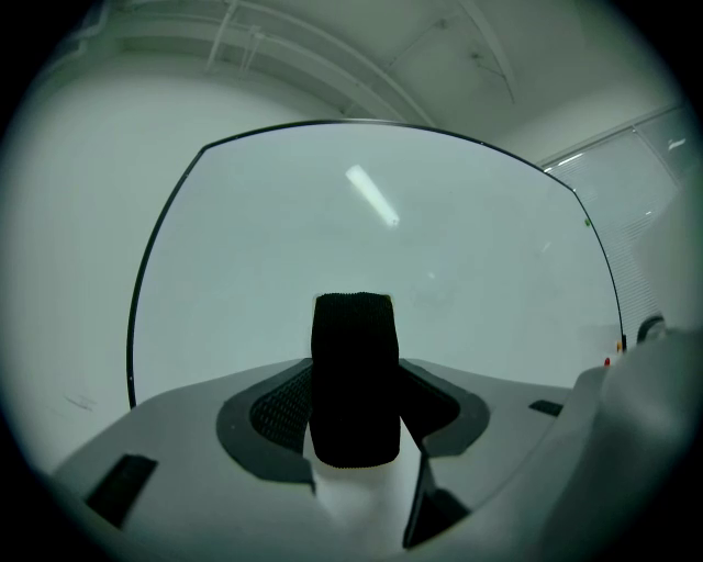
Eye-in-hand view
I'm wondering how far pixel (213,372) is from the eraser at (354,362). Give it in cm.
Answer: ~13.5 cm
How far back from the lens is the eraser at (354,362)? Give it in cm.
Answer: ~8.7 cm
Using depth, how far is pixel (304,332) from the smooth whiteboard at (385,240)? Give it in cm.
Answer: ~11.2 cm
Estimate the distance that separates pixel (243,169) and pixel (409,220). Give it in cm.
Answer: ~24.8 cm
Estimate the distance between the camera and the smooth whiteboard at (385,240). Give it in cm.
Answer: ~16.0 cm
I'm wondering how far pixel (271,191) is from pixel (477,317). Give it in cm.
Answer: ~26.8 cm
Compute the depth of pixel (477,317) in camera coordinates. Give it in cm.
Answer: ~13.8 cm
